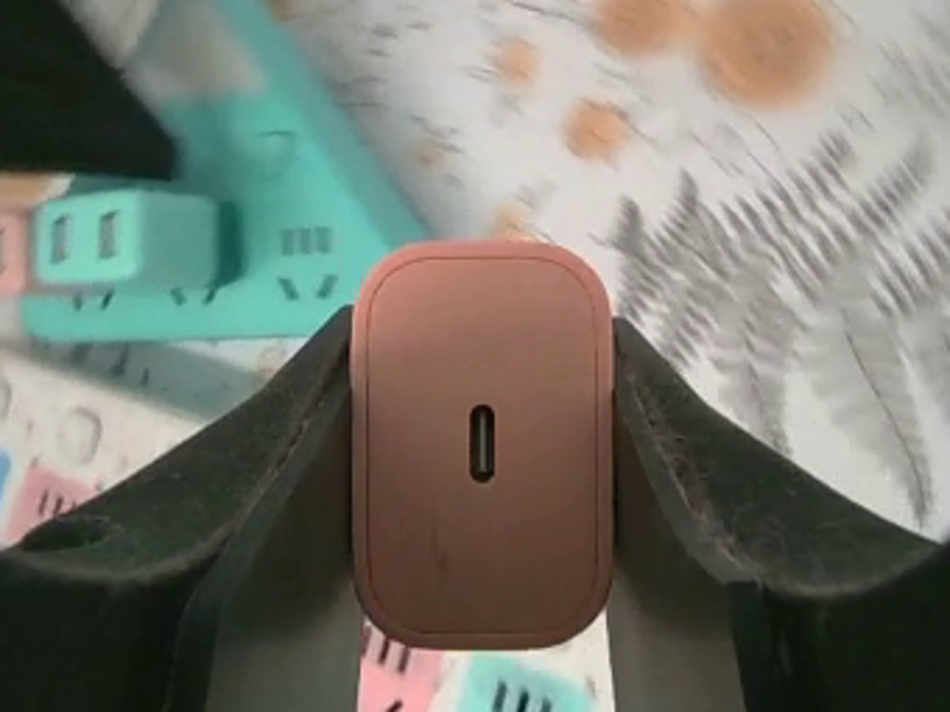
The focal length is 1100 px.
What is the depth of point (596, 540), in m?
0.112
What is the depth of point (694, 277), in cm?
31.9
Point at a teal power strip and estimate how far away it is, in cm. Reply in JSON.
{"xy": [291, 208], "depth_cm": 33.5}
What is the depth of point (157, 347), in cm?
38.4
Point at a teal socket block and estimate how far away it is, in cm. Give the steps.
Position in the image: (124, 235)
Edges: (32, 238), (219, 238)
Apparent span = 219 - 32 = 187 px
Physical span ≈ 5.2 cm
Distance from the camera = focal length × physical span / apparent span = 1100 × 5.2 / 187 = 30.6 cm
